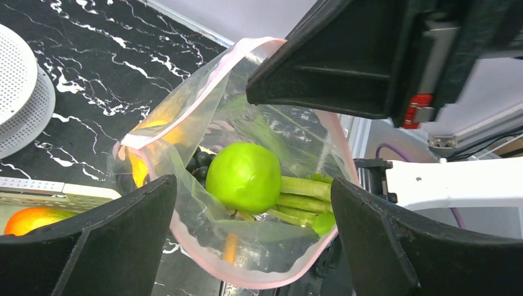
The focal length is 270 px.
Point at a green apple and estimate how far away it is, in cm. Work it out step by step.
Location: (244, 175)
Edges: (236, 209), (254, 143)
Size in pixels = √((254 - 236)² + (209 - 143)²) = 68 px
Actual size ≈ 6.2 cm
Depth = focal length · actual size / size in pixels = 270 · 6.2 / 68 = 24.6 cm
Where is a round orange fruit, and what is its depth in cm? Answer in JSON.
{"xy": [31, 218], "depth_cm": 30.2}
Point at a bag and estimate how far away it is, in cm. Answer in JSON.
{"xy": [206, 113], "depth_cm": 14.8}
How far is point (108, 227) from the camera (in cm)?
8.2
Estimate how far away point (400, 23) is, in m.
0.11
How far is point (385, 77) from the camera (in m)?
0.13
